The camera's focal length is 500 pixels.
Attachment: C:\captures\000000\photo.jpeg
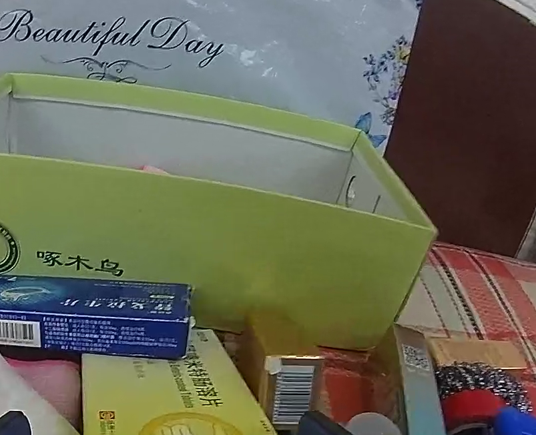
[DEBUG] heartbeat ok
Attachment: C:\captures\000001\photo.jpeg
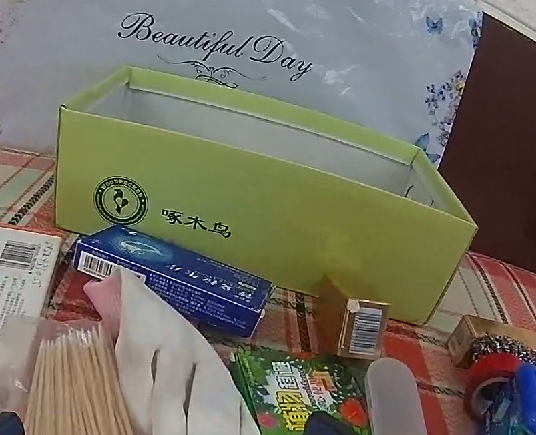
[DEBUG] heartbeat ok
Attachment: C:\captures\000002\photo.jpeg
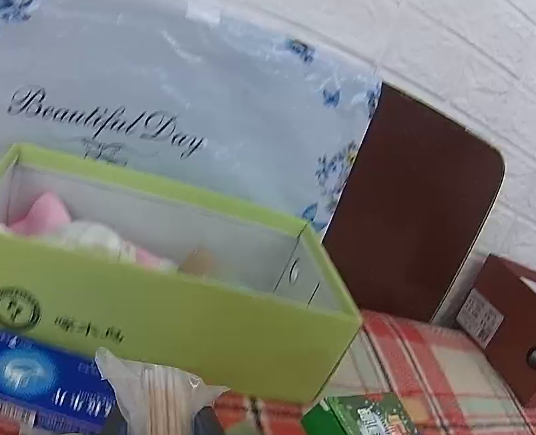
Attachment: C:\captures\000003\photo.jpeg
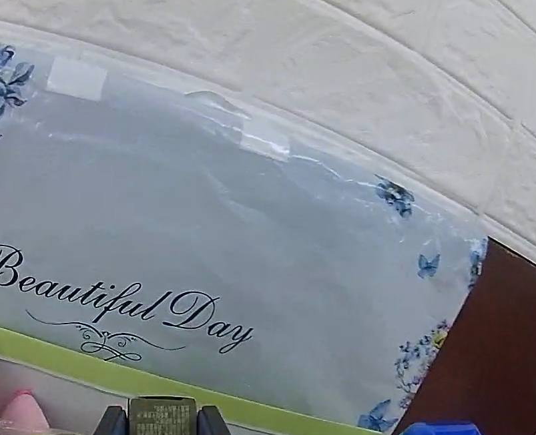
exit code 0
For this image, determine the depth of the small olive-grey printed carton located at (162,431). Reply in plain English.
I'd say 0.126 m.

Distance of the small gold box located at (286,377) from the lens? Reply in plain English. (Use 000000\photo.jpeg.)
Depth: 0.180 m.

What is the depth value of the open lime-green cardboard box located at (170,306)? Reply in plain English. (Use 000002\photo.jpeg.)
0.303 m or so.

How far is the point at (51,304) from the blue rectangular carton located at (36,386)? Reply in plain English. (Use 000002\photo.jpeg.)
I get 0.056 m.

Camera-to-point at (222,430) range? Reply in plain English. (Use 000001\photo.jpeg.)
It's 0.185 m away.

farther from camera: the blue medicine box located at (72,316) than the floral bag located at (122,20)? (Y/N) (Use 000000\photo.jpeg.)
N

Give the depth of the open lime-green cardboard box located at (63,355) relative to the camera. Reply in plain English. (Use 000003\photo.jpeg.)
0.265 m, roughly.

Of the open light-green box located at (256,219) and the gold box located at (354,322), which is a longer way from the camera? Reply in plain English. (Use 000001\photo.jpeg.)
The open light-green box is farther.

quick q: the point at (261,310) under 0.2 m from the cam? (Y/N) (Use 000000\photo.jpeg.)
N

